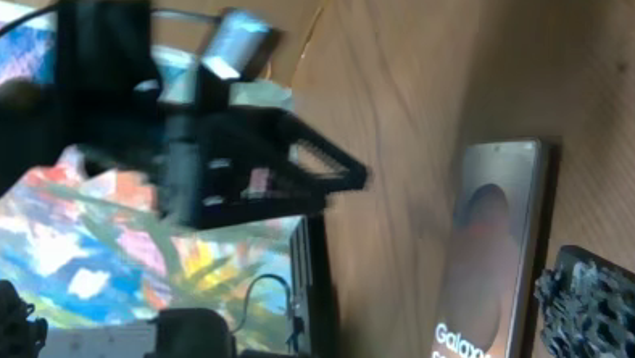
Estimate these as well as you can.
remaining stroke from fingertips to the phone near (495,215) (mm) = 190
lateral gap from the gripper to the phone near (495,215) (mm; count right as positive) = 136
